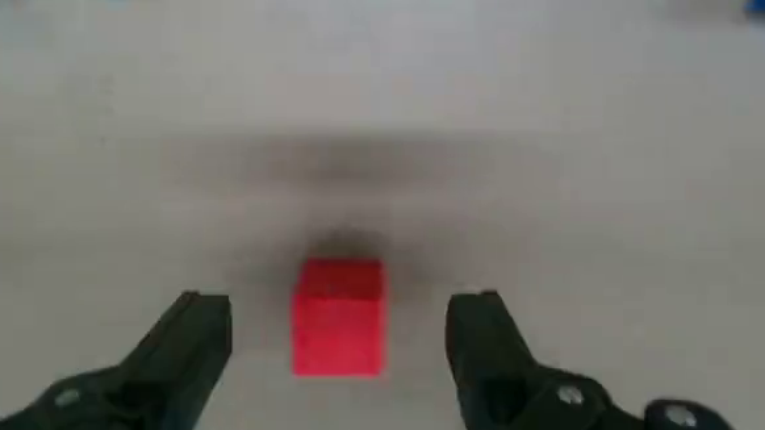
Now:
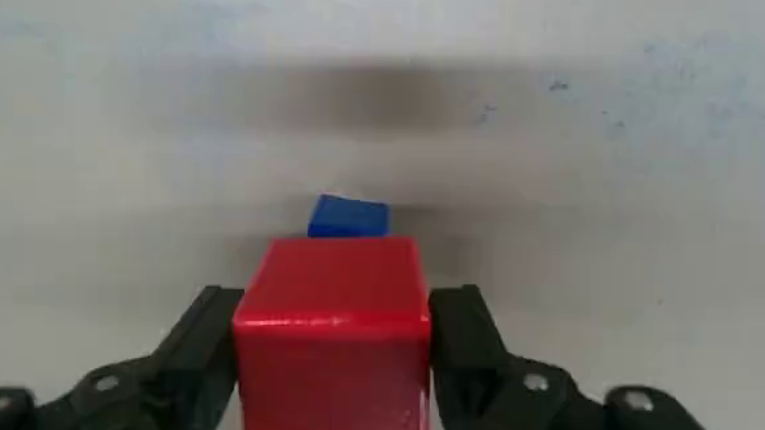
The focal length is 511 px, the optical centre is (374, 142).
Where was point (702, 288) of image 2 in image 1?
out of view
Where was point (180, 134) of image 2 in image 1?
out of view
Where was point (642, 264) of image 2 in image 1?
out of view
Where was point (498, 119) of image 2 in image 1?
out of view
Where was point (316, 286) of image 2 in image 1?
out of view
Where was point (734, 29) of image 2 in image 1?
out of view
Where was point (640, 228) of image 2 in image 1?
out of view
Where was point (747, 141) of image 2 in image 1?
out of view
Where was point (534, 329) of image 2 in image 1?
out of view
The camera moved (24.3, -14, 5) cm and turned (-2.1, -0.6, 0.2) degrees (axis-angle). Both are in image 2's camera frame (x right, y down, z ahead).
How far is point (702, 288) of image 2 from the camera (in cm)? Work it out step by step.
Same point in image 1: out of view, so can't triangulate
Depth ~ 23.0 cm
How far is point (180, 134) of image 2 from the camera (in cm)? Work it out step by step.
Same point in image 1: out of view, so can't triangulate
Depth ~ 21.8 cm
